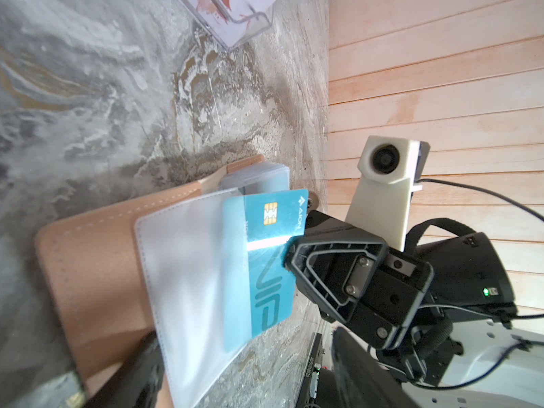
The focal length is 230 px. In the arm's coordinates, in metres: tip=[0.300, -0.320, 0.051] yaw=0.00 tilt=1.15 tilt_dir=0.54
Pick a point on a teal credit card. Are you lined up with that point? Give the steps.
Teal credit card: pixel (264, 220)
Spot straight below the gripper: (196, 329)
Gap right in the picture ≈ 0.027 m
Gap up in the picture ≈ 0.046 m
Picture right, in the arm's axes = (cos(yaw), sin(yaw)) = (cos(0.00), sin(0.00)) = (1.000, 0.000)
Picture up, in the arm's axes = (-sin(yaw), cos(yaw)) = (0.000, 1.000)
Move = gap right × picture right + gap up × picture up = 0.027 × (1.000, 0.000) + 0.046 × (0.000, 1.000) = (0.027, 0.046) m
Target = tip + move = (0.300, -0.320) + (0.027, 0.046) = (0.327, -0.274) m
Length of the move = √(0.027² + 0.046²) = 0.053 m
Lined up (within 0.02 m)? 0.053 ≥ 0.02, so no
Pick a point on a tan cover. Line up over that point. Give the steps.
Tan cover: pixel (87, 254)
Spot straight below the gripper: (196, 329)
Gap right in the picture ≈ -0.043 m
Gap up in the picture ≈ 0.038 m
Picture right, in the arm's axes = (cos(yaw), sin(yaw)) = (cos(0.00), sin(0.00)) = (1.000, 0.000)
Picture up, in the arm's axes = (-sin(yaw), cos(yaw)) = (0.000, 1.000)
Move = gap right × picture right + gap up × picture up = -0.043 × (1.000, 0.000) + 0.038 × (0.000, 1.000) = (-0.043, 0.038) m
Target = tip + move = (0.300, -0.320) + (-0.043, 0.038) = (0.257, -0.282) m
Length of the move = √((-0.043)² + 0.038²) = 0.057 m
Lined up before the move (within 0.02 m)? 0.057 ≥ 0.02, so no
